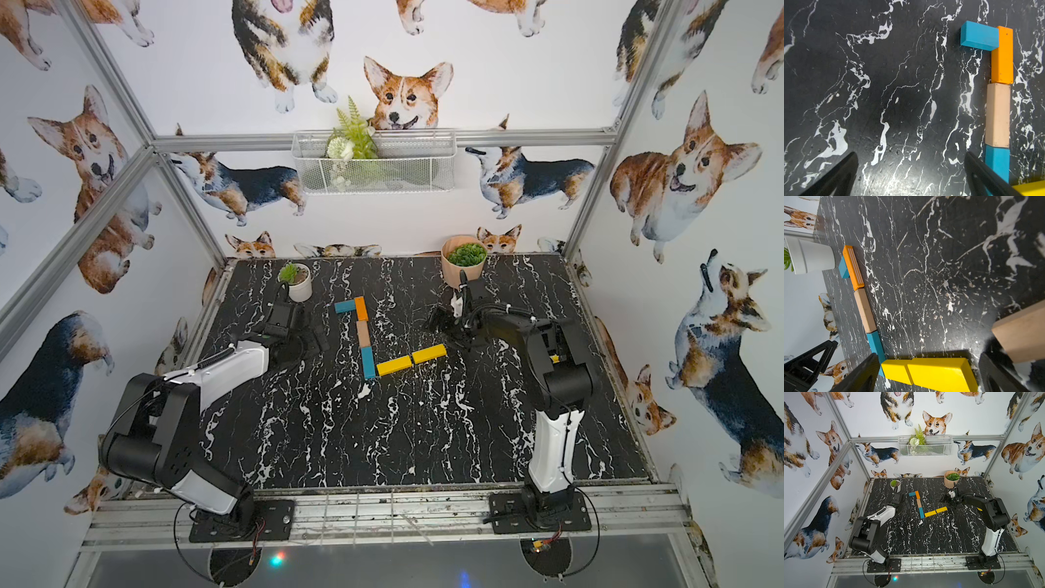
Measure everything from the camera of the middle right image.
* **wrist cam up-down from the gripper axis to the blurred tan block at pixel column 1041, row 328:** up: 44 millimetres
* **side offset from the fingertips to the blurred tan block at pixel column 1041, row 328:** right: 63 millimetres
